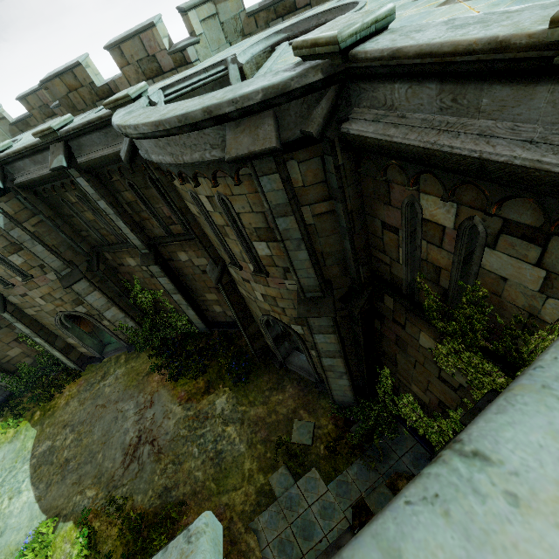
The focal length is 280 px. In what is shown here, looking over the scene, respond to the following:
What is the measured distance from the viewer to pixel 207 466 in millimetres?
10766

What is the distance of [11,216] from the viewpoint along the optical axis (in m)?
11.1

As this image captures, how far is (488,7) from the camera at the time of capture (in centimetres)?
329

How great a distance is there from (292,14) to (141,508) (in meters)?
18.8

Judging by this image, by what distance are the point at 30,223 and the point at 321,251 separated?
1245cm

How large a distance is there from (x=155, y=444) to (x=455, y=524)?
14422 millimetres

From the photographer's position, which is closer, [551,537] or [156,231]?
[551,537]

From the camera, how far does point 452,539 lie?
50 cm

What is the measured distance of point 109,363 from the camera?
53.6 ft

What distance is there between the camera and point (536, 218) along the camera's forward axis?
3.01 m

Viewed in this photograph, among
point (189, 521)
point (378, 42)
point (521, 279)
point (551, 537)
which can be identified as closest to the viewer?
point (551, 537)

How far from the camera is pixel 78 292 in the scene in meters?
13.2

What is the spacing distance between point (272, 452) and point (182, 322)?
27.3ft

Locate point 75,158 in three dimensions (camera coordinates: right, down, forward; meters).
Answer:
(-6.68, -3.96, 9.16)

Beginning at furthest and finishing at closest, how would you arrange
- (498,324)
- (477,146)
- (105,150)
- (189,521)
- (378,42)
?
(189,521)
(105,150)
(498,324)
(378,42)
(477,146)

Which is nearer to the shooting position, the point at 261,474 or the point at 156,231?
the point at 261,474

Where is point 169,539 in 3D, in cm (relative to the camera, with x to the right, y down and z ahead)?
(-366, 867, 933)

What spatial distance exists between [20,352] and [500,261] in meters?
22.4

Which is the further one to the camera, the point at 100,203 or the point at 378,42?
the point at 100,203

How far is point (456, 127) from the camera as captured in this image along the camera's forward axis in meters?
2.97

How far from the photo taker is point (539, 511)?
487 mm

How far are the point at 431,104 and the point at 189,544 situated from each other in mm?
4149

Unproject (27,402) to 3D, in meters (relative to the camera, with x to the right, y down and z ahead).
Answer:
(-14.48, 7.05, 16.06)
